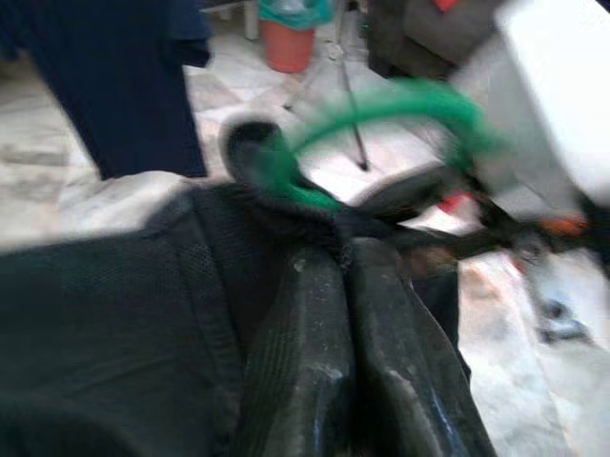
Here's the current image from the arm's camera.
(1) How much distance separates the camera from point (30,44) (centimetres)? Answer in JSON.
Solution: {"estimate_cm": 70.2}
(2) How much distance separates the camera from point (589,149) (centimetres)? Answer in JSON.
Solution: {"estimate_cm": 8.3}
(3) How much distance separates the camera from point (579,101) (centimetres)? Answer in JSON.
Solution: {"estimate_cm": 8.3}
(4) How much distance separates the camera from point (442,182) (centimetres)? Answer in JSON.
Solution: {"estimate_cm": 14.8}
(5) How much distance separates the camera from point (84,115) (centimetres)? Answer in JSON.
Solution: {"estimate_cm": 81.5}
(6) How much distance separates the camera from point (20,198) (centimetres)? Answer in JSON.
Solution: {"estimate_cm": 102.3}
